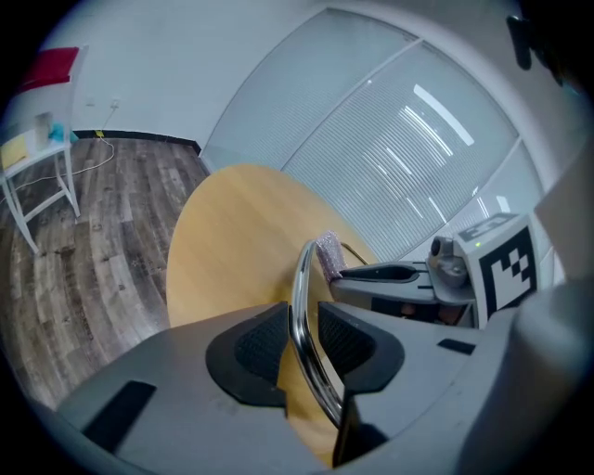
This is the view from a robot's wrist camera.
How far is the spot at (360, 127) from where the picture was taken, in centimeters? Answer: It's about 75.3 centimeters away.
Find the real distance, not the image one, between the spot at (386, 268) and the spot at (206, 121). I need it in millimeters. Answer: approx 2061 millimeters
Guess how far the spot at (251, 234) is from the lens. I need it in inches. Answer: That's 8.3 inches.
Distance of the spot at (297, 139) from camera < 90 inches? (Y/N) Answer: Y
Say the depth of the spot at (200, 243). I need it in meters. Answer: Around 0.139 meters.
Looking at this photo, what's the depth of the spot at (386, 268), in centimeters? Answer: Estimated at 15.4 centimeters.
